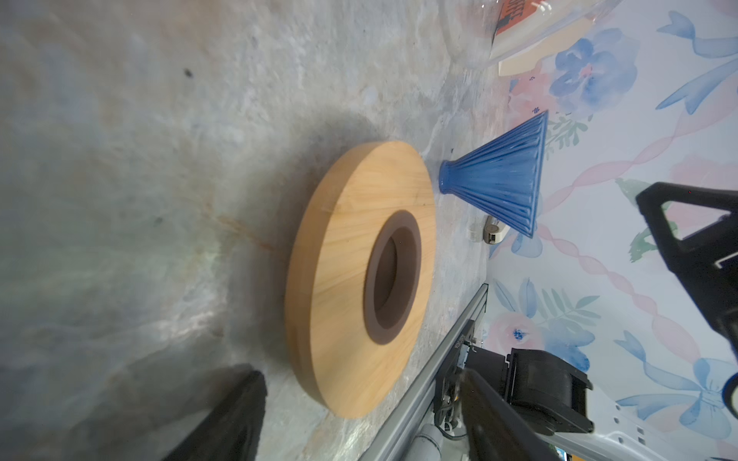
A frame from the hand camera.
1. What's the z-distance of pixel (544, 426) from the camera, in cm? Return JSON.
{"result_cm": 30.7}
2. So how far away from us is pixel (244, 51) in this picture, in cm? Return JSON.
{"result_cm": 7.8}
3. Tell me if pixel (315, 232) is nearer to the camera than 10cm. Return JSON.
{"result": true}
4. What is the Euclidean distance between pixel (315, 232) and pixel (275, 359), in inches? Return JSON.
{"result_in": 2.2}
